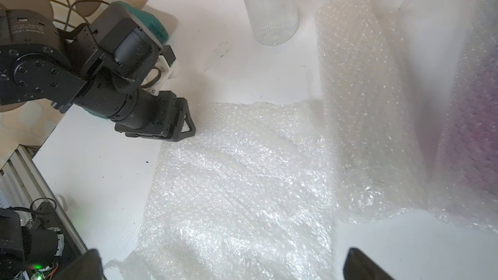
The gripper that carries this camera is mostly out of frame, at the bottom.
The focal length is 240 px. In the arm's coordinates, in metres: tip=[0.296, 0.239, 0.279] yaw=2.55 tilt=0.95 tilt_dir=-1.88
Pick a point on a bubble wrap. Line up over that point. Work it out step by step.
Bubble wrap: pixel (231, 255)
Spot straight below the gripper: (289, 254)
Gap right in the picture: about -0.081 m
Gap up in the picture: about -0.003 m
Picture right, in the arm's axes = (cos(yaw), sin(yaw)) = (cos(2.55), sin(2.55)) = (-0.830, 0.558)
Picture up, in the arm's axes = (-sin(yaw), cos(yaw)) = (-0.558, -0.830)
Move = gap right * picture right + gap up * picture up = -0.081 * (-0.830, 0.558) + (-0.003) * (-0.558, -0.830) = (0.069, -0.043) m
New position = tip + move = (0.296, 0.239) + (0.069, -0.043) = (0.365, 0.196) m
Length of the move = sqrt(0.069^2 + (-0.043)^2) = 0.081 m
Lined up to begin with (within 0.02 m)? 0.081 >= 0.02, so no
